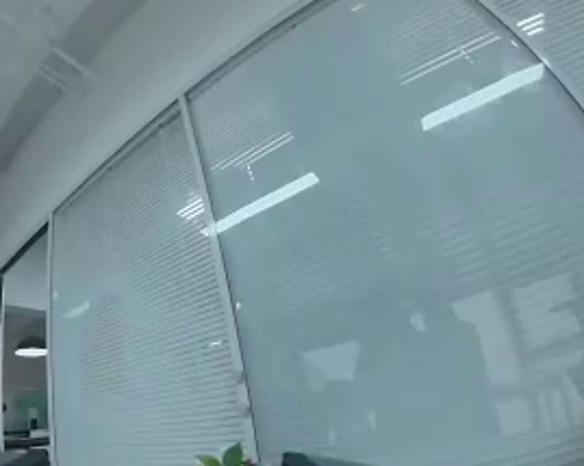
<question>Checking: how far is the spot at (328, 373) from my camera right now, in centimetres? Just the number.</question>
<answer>80.2</answer>
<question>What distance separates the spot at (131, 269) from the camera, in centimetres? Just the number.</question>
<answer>118.1</answer>
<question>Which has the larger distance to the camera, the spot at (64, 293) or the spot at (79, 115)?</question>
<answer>spot at (79, 115)</answer>
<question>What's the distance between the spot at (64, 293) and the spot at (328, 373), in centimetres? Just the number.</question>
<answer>132.7</answer>
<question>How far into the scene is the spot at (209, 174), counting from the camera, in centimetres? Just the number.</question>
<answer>116.7</answer>
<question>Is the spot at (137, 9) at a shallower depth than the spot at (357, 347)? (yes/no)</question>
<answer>no</answer>
